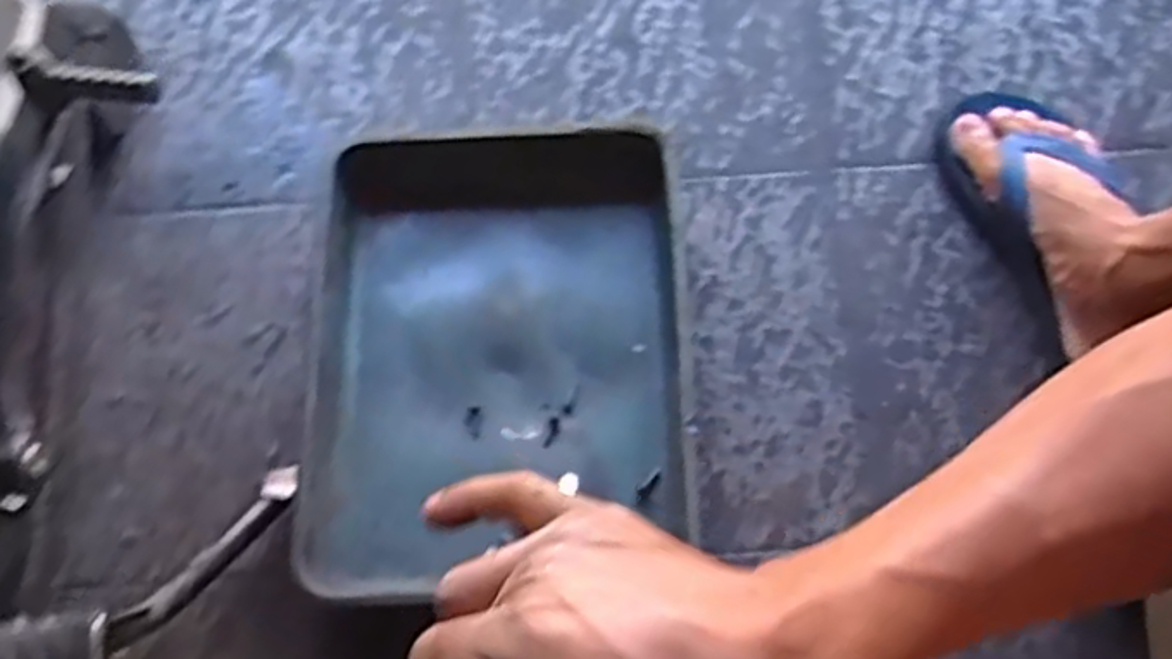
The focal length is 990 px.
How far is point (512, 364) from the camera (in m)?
0.700
